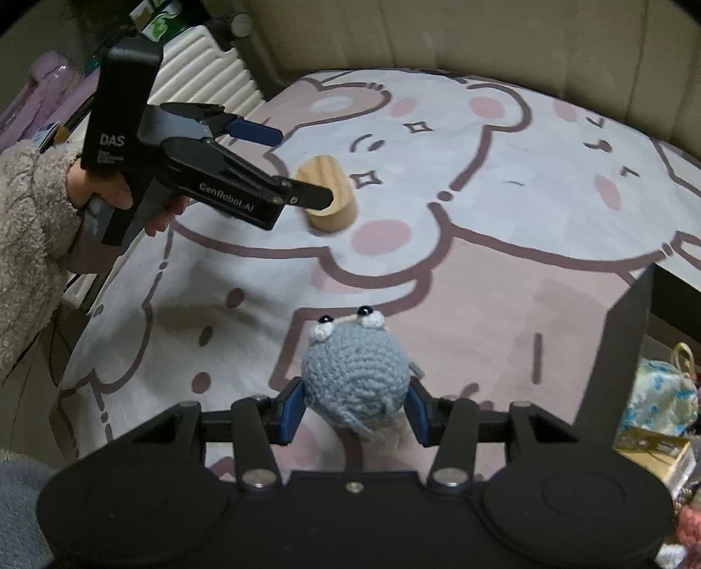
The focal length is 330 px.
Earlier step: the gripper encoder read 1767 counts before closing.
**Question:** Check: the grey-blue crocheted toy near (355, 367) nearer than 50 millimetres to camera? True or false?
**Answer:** false

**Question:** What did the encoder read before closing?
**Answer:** The encoder read 1767 counts before closing.

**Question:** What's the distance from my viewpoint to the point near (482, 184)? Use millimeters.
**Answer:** 270 millimetres

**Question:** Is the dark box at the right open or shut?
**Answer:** Open, with items inside

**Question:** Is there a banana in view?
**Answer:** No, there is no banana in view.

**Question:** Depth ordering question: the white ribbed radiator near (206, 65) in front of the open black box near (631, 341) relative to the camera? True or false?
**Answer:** false

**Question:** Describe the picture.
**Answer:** A black gripper with blue tips holds a grey-blue crocheted toy over a cartoon-print cloth, while a hand at the left uses another gripper on a wooden piece and a dark box of small items sits at the right.

